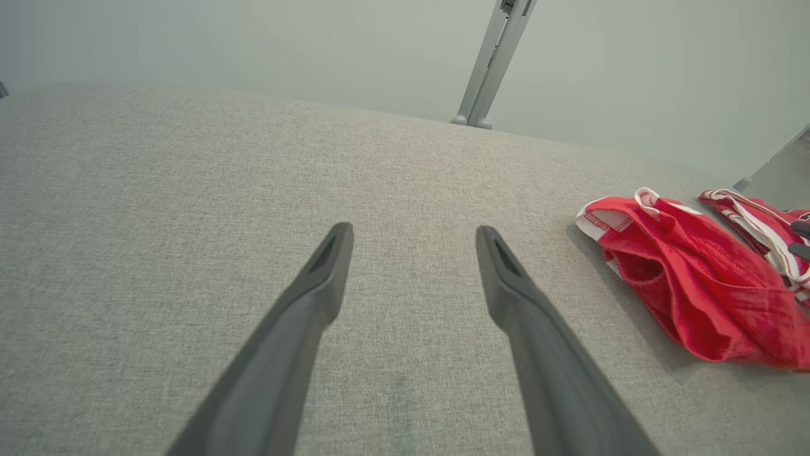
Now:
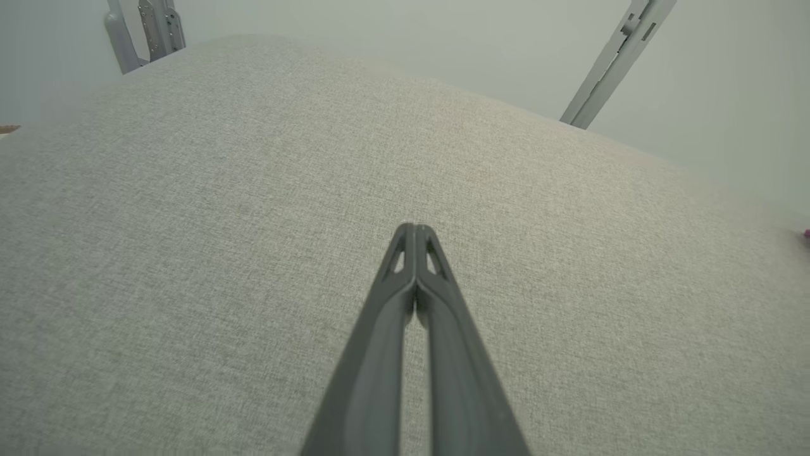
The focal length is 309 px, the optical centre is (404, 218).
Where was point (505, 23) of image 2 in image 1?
[378, 15]
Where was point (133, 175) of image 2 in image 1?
out of view
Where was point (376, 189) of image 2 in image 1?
[175, 309]
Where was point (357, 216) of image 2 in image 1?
[141, 368]
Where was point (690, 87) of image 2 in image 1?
[575, 56]
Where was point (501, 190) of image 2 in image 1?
[356, 256]
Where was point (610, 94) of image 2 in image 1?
[501, 74]
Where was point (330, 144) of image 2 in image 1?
[114, 251]
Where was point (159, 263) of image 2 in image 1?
out of view
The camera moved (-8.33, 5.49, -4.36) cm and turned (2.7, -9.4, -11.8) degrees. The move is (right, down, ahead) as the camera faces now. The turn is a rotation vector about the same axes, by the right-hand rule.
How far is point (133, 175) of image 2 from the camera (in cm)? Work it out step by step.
Same point in image 1: out of view, so can't triangulate
Depth: about 18.6 cm
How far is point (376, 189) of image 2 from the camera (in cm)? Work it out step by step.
Same point in image 1: (175, 309)
Lens distortion: small
Corrected for the turn = (175, 309) rotated by (-2.7, 9.4, 11.8) degrees = (230, 275)
Shift in x = 230 - 376 = -146 px
Pixels from centre = 230 - 404 = -174 px
Depth = (focal length * move right - pixels from centre * move ahead) / shift = (309 * (-8.33) - (-174) * (-4.36)) / (-146) = (-2573.97 - 758.64) / (-146) = -3332.61 / (-146) = 22.8 cm
